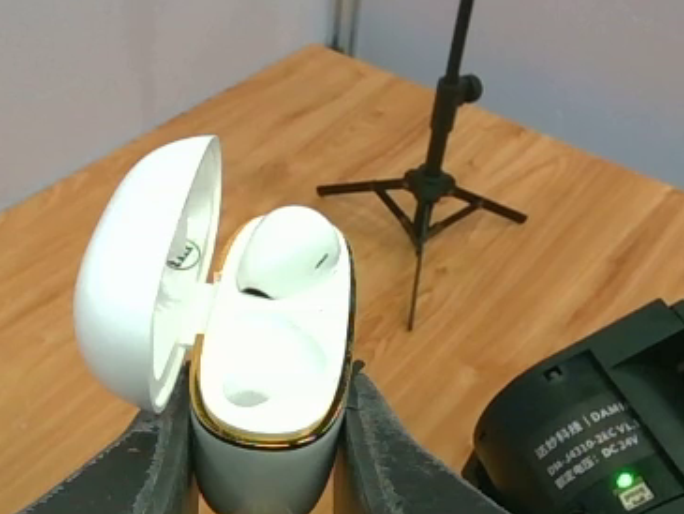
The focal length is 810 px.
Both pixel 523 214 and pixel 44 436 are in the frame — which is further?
pixel 523 214

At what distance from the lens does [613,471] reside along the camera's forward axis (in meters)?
0.200

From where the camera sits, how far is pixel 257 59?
3.014 feet

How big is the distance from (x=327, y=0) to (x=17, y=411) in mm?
643

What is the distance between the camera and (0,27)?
0.623 m

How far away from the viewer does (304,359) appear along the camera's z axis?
0.116m

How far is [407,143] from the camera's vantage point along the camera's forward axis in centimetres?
84.0

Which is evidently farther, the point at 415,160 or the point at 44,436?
the point at 415,160

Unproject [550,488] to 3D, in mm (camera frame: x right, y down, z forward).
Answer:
(52, 58, 206)

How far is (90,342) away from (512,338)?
22.14 inches

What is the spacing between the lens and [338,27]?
101.6cm

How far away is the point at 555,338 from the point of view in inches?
25.25

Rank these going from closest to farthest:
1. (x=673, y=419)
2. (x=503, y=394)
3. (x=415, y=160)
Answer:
(x=673, y=419) < (x=503, y=394) < (x=415, y=160)

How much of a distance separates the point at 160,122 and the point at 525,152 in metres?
0.375

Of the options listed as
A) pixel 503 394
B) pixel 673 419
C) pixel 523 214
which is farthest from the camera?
pixel 523 214

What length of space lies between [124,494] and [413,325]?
1.823ft

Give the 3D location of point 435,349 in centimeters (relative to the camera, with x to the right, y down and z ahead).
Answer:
(7.0, 7.1, 61.9)

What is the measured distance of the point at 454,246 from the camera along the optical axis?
71.9 centimetres

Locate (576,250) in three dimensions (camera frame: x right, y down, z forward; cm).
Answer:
(20.4, -0.5, 72.8)

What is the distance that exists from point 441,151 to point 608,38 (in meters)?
0.304

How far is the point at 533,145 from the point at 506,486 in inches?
26.68

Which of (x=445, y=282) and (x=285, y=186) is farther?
(x=285, y=186)

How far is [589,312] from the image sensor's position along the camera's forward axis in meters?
0.668
